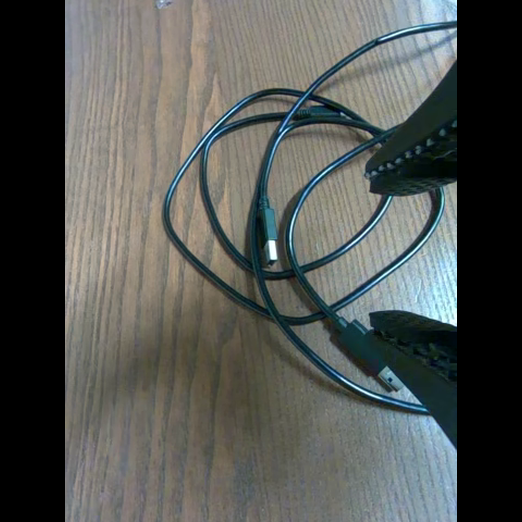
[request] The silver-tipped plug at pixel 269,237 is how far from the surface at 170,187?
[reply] 85 mm.
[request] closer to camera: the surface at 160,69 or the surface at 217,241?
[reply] The surface at 217,241.
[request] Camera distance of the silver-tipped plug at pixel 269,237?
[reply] 207 mm.
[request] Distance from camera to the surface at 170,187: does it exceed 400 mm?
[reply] No.
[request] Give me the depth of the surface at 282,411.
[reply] 188 mm.
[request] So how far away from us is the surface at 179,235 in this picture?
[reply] 234 mm.
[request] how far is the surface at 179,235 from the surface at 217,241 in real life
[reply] 28 mm.
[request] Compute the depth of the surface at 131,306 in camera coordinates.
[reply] 223 mm.
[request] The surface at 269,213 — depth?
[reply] 213 mm.
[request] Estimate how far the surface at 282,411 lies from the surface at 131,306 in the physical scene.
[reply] 111 mm.
